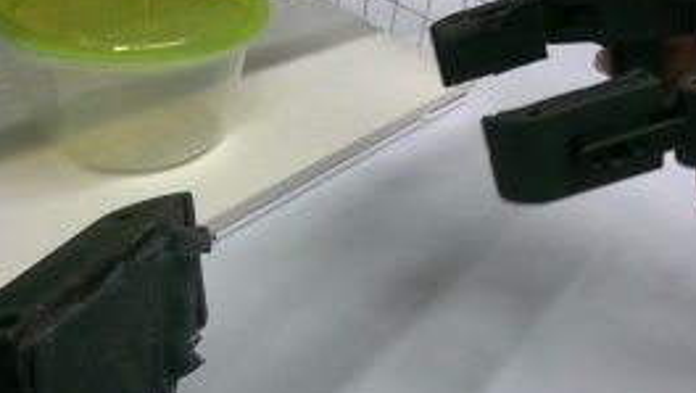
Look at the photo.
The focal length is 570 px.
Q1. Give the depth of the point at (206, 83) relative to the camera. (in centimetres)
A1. 23.5 cm

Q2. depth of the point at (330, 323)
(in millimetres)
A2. 224 mm

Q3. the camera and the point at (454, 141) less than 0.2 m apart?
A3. no

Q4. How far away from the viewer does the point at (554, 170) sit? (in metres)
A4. 0.128 m

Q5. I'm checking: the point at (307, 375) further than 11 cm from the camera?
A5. yes

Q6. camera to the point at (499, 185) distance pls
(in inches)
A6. 5.4 in

